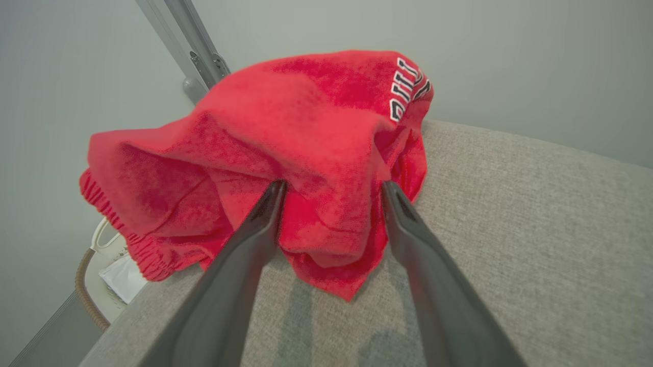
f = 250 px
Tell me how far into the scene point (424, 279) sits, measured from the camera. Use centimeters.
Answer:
Maybe 6.8cm.
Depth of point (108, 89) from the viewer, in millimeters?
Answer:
That's 433mm.
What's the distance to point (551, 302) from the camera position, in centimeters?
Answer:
Roughly 9.5cm from the viewpoint.
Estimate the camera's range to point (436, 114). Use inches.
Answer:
Its depth is about 18.1in.
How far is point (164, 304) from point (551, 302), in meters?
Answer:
They're about 0.188m apart.
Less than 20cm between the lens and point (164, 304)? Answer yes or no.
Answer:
Yes
